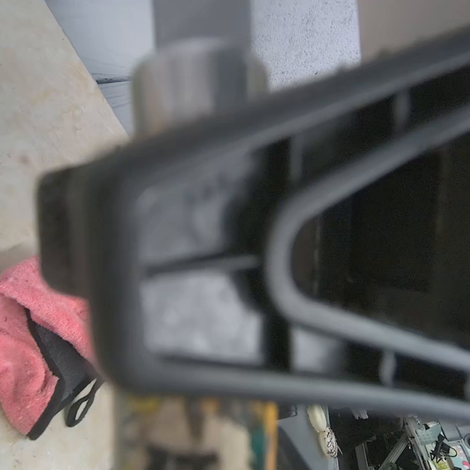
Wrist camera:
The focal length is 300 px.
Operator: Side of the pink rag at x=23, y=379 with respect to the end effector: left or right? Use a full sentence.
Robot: With the gripper as reference, the pink rag at x=23, y=379 sits to the left.
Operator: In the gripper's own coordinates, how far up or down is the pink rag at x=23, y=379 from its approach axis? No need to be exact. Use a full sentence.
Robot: In the gripper's frame, the vertical correction needed to align with the pink rag at x=23, y=379 is 10cm down.
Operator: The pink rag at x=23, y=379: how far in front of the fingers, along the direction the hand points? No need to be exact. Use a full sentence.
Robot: Along the tool axis, the pink rag at x=23, y=379 sits beyond the tool tip by 12cm.
